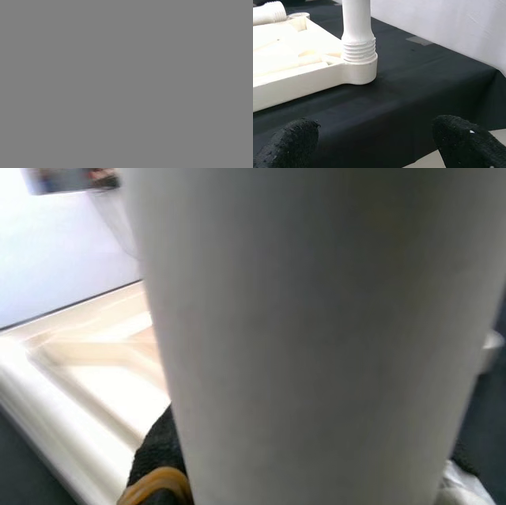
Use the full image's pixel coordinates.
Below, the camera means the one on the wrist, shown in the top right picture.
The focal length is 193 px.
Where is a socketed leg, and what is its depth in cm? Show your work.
Pixel: (357, 39)
Endpoints: (343, 29), (371, 27)
Apparent span = √((371 - 343)² + (29 - 27)²) = 28 px
Physical span ≈ 3.6 cm
Depth = focal length × physical span / apparent span = 193 × 3.6 / 28 = 24.8 cm
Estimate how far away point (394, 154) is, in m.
0.271
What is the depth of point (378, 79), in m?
0.295
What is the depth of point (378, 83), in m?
0.287
